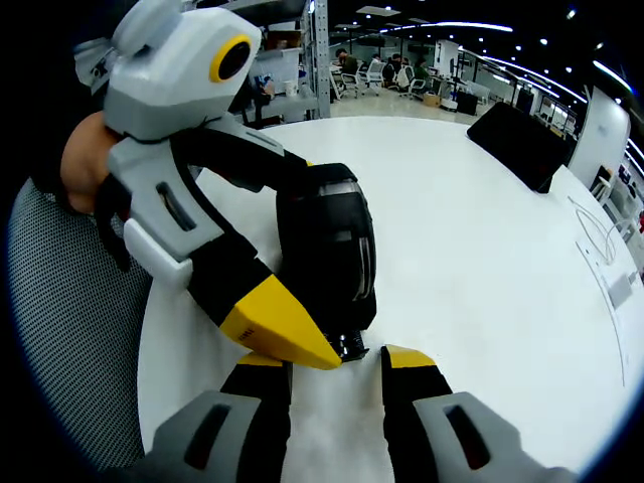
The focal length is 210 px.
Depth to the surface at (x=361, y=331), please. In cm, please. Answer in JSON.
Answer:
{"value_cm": 13.1}
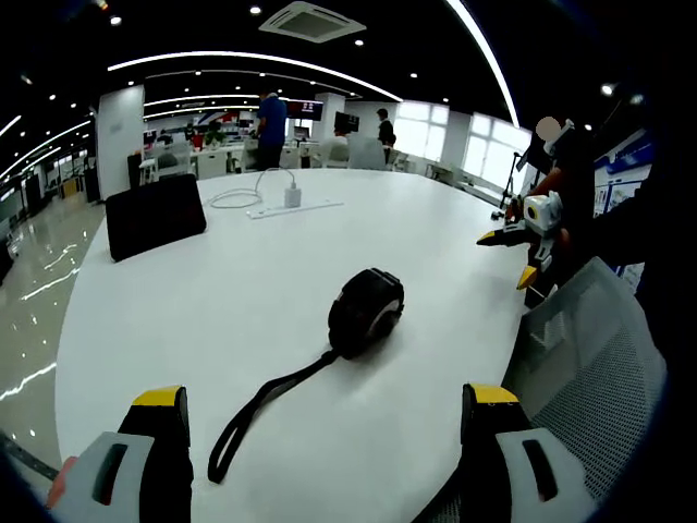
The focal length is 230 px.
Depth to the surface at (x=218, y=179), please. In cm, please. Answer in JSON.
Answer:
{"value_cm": 89.2}
